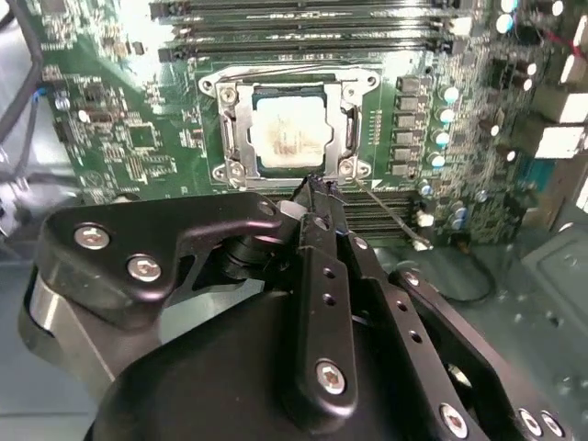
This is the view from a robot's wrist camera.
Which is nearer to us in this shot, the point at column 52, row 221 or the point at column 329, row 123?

point at column 52, row 221

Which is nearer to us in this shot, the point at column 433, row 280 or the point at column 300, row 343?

point at column 300, row 343

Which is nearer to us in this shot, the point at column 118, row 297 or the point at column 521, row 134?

point at column 118, row 297

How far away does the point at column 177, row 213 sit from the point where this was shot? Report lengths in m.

0.089

